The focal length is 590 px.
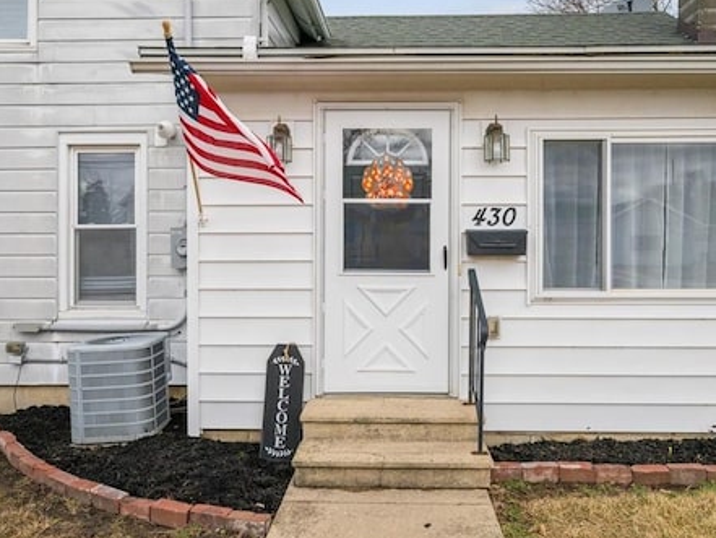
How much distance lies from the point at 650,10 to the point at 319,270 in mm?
6632

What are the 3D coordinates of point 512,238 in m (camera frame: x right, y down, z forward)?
(1.04, -0.21, 3.94)

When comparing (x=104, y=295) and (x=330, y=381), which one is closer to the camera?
(x=330, y=381)

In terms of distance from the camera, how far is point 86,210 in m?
5.29

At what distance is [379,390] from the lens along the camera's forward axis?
4.12 metres

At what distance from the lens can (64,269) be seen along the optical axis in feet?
17.2

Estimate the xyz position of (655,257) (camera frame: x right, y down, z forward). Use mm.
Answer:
(2067, -80, 4043)

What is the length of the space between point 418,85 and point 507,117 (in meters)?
0.65

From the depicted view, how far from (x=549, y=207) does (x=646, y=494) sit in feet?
6.15

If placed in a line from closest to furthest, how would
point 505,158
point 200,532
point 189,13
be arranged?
point 200,532
point 505,158
point 189,13

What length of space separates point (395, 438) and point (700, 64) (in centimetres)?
301

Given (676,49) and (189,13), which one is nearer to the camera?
(676,49)

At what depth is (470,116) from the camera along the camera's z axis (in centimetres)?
402

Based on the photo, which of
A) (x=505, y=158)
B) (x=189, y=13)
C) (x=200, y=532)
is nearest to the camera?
(x=200, y=532)

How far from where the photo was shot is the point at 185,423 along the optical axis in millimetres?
4757

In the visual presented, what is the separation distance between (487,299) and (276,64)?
82.1 inches

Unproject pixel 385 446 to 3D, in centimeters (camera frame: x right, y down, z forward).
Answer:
(17, 107, 363)

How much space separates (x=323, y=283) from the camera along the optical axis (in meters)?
4.15

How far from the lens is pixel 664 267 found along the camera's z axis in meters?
4.04

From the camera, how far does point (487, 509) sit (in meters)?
3.16

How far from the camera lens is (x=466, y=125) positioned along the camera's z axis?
403 centimetres

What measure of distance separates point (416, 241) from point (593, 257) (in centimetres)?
124

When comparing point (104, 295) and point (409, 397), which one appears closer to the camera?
point (409, 397)
